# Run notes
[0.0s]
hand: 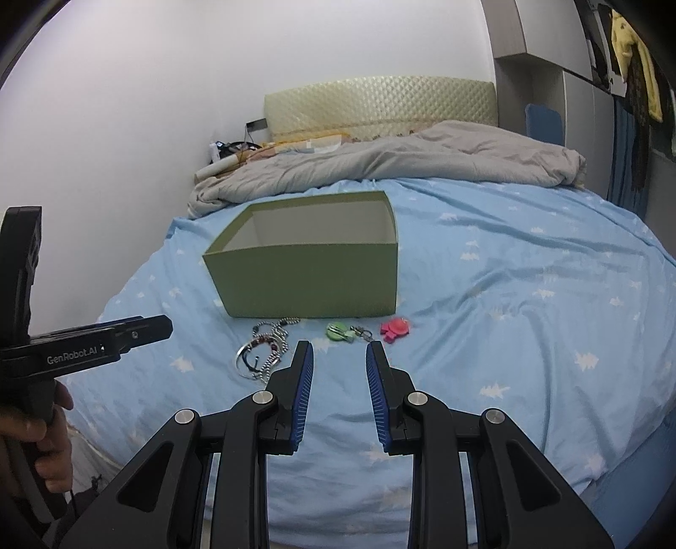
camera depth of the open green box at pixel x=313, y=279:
308 millimetres
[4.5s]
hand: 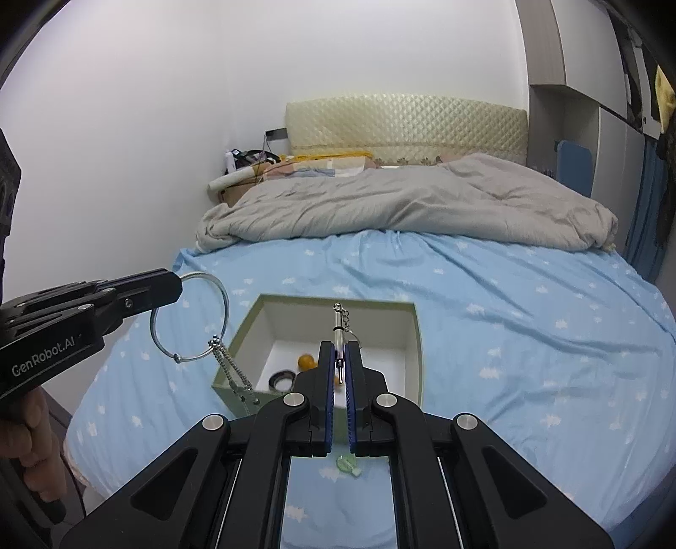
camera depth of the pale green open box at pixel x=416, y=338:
328 millimetres
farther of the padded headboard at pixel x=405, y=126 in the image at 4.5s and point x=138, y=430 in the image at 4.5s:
the padded headboard at pixel x=405, y=126 in the image at 4.5s
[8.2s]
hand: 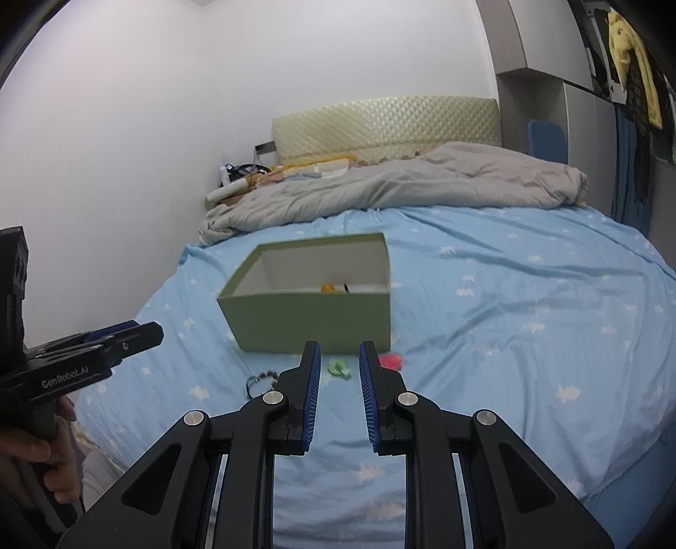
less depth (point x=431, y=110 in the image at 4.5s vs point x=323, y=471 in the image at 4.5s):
point x=323, y=471 in the image at 4.5s
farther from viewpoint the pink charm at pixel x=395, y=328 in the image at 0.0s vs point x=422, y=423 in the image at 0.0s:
the pink charm at pixel x=395, y=328 in the image at 0.0s
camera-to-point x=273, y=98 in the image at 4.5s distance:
1529 millimetres
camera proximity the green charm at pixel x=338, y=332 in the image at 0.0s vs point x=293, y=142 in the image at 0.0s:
the green charm at pixel x=338, y=332 in the image at 0.0s
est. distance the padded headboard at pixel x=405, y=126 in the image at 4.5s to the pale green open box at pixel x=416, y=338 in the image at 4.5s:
1643 millimetres
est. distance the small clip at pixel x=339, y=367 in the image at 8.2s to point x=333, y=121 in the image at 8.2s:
1835 millimetres
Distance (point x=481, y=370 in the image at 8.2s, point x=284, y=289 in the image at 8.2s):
402 millimetres
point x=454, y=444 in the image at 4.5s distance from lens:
60 millimetres
